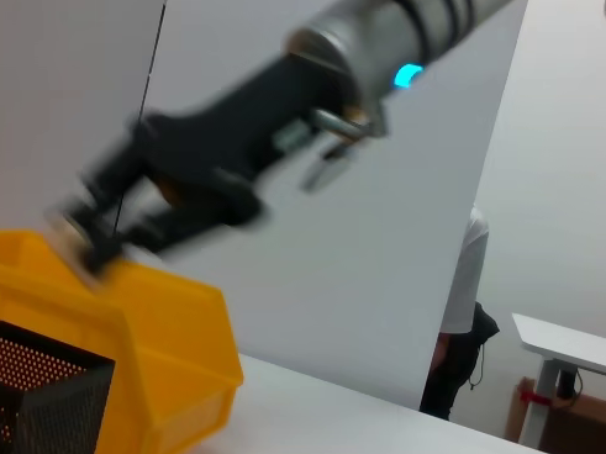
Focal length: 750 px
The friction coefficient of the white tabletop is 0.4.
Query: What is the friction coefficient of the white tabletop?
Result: The friction coefficient of the white tabletop is 0.4.
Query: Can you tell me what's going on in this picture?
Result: A blurry robot arm with a dark gripper reaches over a yellow bin and a black mesh object on a white surface, with a partly hidden person standing behind a pale panel.
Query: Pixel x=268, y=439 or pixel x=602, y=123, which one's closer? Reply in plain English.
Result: Pixel x=268, y=439.
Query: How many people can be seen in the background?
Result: One person
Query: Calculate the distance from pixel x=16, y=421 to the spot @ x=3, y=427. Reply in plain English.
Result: Straight line: 0.7 centimetres.
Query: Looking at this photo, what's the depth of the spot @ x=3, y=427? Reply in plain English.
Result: Somewhere near 30.2 centimetres.
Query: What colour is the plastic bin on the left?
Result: The bin is a yellow-orange colour.
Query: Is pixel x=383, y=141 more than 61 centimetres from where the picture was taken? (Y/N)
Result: Y
